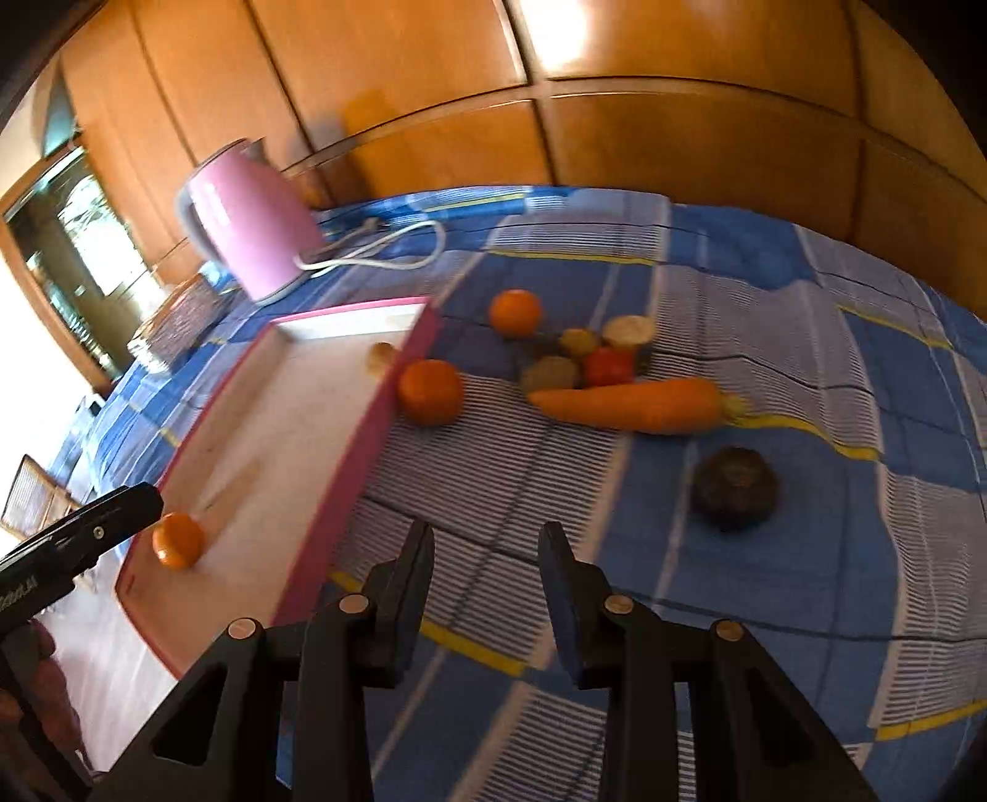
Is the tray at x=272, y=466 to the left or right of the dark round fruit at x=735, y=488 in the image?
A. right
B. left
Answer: B.
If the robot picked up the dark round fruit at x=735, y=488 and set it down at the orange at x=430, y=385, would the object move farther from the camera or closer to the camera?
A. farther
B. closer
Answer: A.
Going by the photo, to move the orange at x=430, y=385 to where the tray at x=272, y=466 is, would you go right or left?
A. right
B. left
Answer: B.
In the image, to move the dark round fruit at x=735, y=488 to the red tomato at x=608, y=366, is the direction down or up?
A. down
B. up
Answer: B.
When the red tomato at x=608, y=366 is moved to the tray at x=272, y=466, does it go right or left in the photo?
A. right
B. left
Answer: B.
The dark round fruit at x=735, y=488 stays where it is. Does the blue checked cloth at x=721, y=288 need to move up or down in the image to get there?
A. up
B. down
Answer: B.
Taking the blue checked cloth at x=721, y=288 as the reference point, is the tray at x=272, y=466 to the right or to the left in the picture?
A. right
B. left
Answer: B.
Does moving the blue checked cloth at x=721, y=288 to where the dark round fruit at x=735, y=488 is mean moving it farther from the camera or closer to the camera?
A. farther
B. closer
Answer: B.
